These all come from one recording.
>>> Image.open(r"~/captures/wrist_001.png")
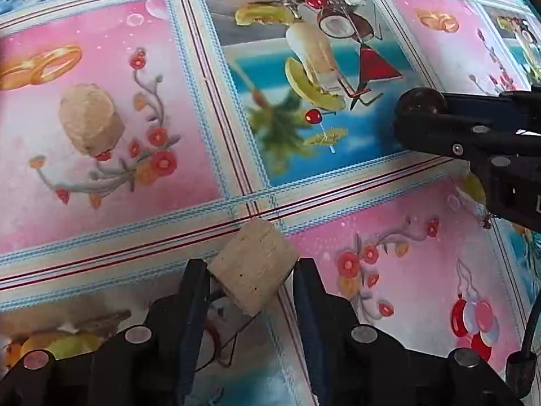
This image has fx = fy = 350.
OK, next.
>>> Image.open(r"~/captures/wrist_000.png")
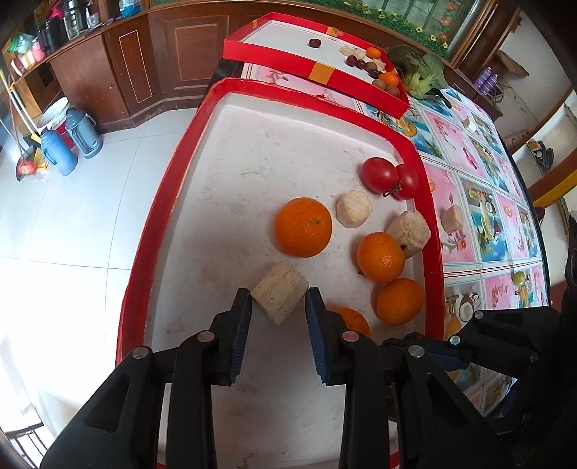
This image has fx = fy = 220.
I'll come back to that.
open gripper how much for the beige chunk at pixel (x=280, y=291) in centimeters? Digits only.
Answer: 2.4
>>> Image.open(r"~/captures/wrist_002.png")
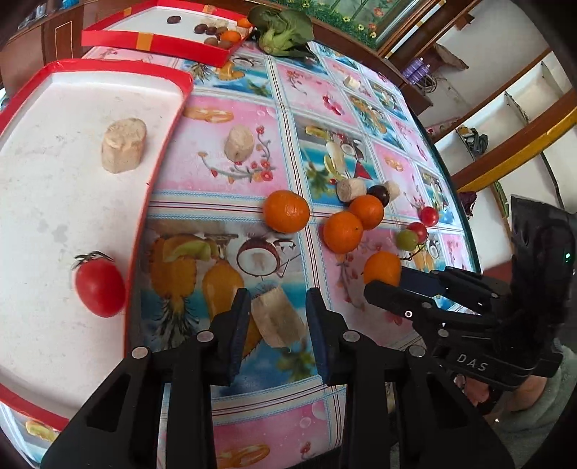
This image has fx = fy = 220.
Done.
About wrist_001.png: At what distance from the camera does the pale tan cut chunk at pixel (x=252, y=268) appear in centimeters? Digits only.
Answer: 11.0
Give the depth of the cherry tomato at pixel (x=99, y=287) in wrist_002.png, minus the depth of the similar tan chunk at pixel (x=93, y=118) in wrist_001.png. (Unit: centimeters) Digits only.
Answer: -4.2
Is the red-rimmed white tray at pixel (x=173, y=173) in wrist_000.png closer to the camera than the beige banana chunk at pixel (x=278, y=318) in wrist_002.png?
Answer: yes
